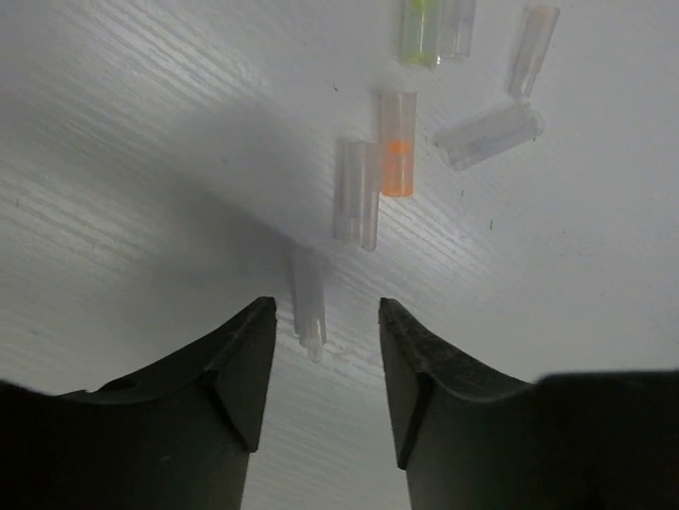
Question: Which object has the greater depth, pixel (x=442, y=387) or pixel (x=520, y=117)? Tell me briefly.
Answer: Pixel (x=520, y=117), I'd say.

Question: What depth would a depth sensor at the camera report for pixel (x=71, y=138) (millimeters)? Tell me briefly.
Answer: I'd estimate 131 mm.

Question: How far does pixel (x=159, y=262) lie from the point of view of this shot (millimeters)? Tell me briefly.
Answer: Its depth is about 150 mm.

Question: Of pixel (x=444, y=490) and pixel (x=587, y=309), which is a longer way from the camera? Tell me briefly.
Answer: Pixel (x=587, y=309), it's more distant.

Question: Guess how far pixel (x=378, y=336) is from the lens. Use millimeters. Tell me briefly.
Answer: About 186 mm from the camera.

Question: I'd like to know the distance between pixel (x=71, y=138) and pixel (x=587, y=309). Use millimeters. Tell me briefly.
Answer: roughly 243 mm

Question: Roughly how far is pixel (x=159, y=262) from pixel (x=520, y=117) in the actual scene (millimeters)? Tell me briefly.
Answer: The distance is about 156 mm.

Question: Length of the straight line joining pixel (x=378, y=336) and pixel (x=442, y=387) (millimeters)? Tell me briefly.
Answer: About 117 mm, straight-line.

